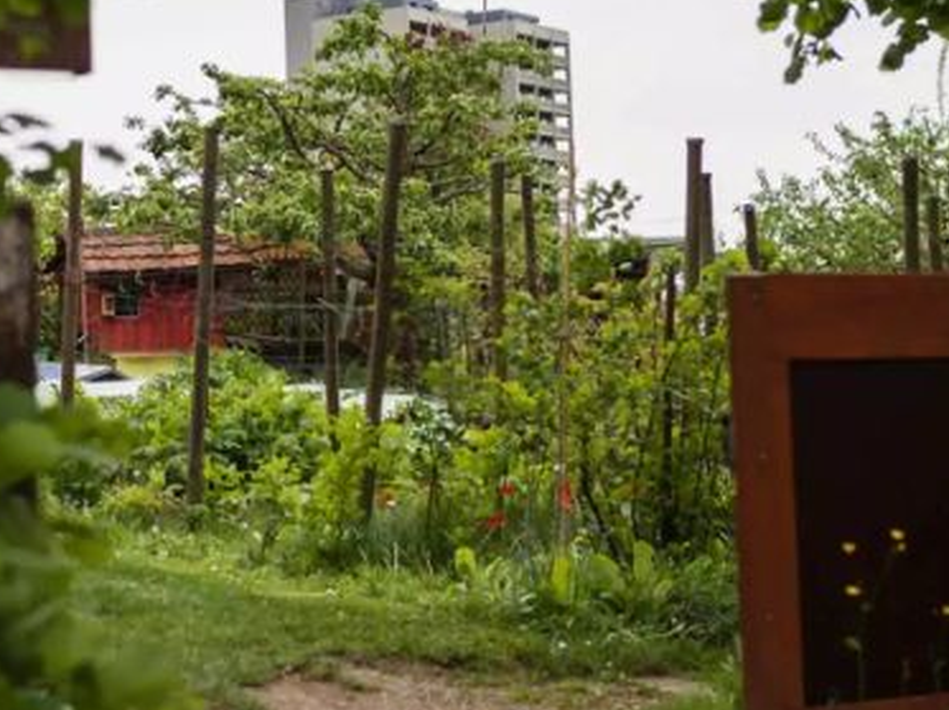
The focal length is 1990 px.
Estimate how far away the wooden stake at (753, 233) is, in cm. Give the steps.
Edge pixels: (747, 202), (756, 272)
Actual size ≈ 30.5 cm
Size in the image = √((756 − 747)² + (272 − 202)²) = 71 px
Depth = focal length × actual size / size in the image = 1990 × 30.5 / 71 = 854.9 cm
